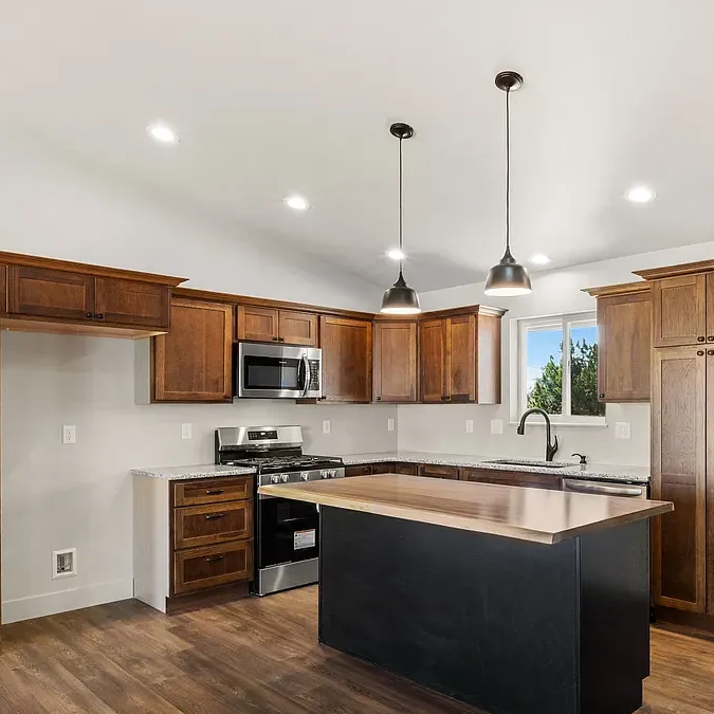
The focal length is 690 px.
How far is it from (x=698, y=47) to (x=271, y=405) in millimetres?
4073

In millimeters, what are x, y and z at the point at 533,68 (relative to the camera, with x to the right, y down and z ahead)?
(780, -1262, 3010)

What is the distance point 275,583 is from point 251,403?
1454 mm

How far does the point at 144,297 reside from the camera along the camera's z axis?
4630 millimetres

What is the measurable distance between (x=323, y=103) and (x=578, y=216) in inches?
70.4

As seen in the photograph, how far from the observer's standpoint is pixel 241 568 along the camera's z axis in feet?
16.0

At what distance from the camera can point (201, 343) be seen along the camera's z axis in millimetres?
5122

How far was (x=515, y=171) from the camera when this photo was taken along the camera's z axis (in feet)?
12.9

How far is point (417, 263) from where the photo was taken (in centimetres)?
579

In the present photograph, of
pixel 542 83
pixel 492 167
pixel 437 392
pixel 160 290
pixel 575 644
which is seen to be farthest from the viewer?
pixel 437 392

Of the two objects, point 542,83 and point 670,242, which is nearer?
point 542,83

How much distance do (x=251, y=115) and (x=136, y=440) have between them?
247 cm

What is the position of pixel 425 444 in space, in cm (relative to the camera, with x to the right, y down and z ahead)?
(66, 84, 643)

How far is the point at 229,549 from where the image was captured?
15.8 feet

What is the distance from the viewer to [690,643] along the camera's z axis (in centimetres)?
363

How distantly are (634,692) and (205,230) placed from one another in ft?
14.1

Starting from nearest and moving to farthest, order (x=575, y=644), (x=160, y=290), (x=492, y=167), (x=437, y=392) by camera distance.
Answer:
1. (x=575, y=644)
2. (x=492, y=167)
3. (x=160, y=290)
4. (x=437, y=392)

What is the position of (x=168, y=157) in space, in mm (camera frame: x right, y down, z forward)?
(-1161, -1245, 4528)

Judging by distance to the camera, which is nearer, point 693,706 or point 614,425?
point 693,706

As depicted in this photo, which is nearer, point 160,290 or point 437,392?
point 160,290

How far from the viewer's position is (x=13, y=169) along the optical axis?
4.61 metres

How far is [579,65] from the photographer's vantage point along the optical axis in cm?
292

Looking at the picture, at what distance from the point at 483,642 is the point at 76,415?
10.7 ft
